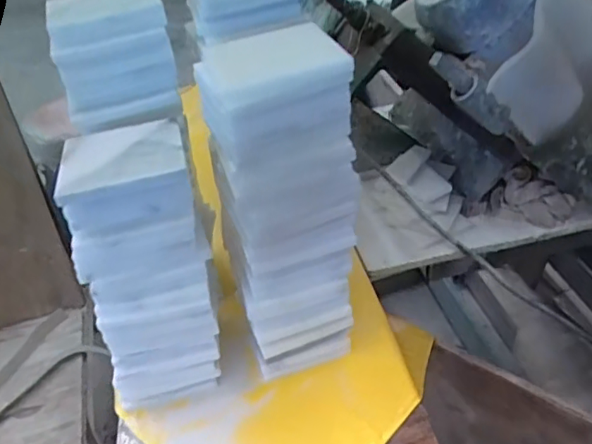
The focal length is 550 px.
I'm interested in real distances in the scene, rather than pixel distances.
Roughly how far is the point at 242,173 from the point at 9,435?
1.067m

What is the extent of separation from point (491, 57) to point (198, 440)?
1.919 ft

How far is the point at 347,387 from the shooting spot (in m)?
0.578

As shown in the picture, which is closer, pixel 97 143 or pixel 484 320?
pixel 97 143

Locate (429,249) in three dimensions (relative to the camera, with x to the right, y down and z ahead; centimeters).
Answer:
(20.2, 4.1, 83.2)

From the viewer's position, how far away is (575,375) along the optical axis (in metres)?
1.516

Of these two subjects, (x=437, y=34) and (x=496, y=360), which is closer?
(x=437, y=34)

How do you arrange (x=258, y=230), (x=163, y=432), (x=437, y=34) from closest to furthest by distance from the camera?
(x=258, y=230) < (x=163, y=432) < (x=437, y=34)

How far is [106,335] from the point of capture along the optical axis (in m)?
0.496

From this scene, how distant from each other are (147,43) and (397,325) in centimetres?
53.4

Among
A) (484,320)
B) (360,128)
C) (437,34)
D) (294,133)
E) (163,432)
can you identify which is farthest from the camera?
(484,320)

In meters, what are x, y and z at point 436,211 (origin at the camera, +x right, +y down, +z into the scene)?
(0.218, -0.017, 0.854)

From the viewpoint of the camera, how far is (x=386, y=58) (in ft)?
2.193

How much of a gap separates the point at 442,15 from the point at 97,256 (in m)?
0.448

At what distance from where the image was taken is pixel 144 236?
45.4 cm

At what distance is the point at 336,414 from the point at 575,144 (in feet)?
1.594

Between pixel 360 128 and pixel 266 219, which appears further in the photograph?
pixel 360 128

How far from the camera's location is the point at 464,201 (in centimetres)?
87.3

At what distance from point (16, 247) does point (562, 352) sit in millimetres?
1502

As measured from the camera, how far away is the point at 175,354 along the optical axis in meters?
0.527

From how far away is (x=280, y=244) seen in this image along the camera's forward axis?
0.487 metres

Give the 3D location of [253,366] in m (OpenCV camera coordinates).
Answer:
(-0.047, 0.160, 0.610)

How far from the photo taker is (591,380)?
150.8cm
